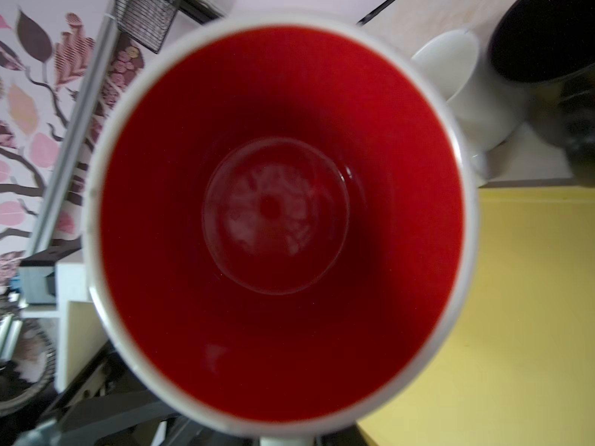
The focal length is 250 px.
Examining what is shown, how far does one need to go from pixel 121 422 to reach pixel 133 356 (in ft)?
0.442

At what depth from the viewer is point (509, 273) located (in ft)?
0.738

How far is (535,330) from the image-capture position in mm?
205

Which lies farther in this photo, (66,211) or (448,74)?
(66,211)

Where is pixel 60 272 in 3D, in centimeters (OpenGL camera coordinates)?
(-15.2, -3.0, -15.5)

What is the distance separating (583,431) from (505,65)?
0.236m

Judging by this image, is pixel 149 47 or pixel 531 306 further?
pixel 149 47

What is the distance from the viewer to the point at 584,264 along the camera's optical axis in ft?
0.631

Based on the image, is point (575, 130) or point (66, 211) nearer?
point (575, 130)

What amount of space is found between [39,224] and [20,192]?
75 mm

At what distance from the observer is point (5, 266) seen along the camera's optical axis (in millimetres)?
487

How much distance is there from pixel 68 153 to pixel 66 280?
0.513 meters

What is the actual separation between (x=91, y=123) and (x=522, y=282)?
0.766 m

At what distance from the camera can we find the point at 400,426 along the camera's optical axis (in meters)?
0.266

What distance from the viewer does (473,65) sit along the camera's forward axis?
0.202m

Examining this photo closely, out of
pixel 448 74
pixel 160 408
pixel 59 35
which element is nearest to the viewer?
pixel 160 408

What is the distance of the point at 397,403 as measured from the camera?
27.4 cm

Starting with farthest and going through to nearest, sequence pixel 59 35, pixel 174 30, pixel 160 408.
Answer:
pixel 174 30, pixel 59 35, pixel 160 408

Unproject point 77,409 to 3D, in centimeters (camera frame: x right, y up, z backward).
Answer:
(-12.5, -9.9, -14.0)

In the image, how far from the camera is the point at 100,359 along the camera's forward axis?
186mm

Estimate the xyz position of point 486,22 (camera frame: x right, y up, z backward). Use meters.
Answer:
(0.221, 0.220, -0.297)

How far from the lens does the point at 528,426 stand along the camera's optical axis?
0.197 m

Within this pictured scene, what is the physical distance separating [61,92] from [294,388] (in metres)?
0.738
